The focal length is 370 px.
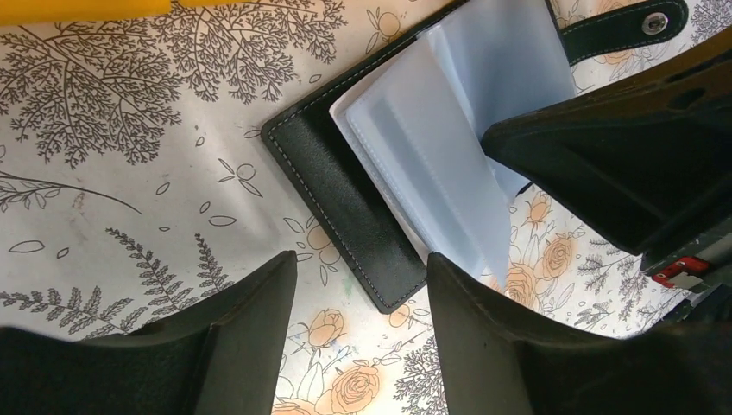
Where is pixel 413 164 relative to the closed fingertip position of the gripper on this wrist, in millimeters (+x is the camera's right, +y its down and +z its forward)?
(21, -38, 8)

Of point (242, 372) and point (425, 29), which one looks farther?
point (425, 29)

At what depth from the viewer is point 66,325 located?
12.8 centimetres

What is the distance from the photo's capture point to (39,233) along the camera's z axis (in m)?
0.121

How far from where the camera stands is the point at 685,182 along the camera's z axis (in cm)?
12.9

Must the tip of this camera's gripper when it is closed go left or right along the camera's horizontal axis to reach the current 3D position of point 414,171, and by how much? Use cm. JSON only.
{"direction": "right", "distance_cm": 2.2}

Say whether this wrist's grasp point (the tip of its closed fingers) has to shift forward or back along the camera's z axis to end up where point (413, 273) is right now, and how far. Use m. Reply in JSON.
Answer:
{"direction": "forward", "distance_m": 0.032}

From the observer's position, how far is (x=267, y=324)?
0.105 m

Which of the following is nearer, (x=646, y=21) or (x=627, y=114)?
(x=627, y=114)

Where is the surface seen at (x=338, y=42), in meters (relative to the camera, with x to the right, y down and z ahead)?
(-0.012, -0.069, 0.151)

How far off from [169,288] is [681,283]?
7.55 inches

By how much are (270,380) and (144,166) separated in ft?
0.279

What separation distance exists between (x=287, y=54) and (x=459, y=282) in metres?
0.106

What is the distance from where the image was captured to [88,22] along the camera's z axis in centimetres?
11.6

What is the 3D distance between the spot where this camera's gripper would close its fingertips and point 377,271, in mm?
27

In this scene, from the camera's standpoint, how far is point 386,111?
14.7 cm

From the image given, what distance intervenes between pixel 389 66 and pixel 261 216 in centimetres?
7.9

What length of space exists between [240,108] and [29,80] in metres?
0.062

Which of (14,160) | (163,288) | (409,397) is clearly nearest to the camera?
(14,160)

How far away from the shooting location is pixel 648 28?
17.5 centimetres

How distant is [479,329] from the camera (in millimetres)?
83

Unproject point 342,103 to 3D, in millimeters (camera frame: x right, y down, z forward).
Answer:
(-10, -41, 140)

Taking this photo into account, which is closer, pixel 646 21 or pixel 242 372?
pixel 242 372

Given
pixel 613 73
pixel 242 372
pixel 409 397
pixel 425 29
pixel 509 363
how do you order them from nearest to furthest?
pixel 509 363 → pixel 242 372 → pixel 425 29 → pixel 409 397 → pixel 613 73

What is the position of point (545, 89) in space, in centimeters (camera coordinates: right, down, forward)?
(8.9, -6.1, 18.5)

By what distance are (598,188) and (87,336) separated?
0.675 feet

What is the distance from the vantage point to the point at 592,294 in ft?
0.842
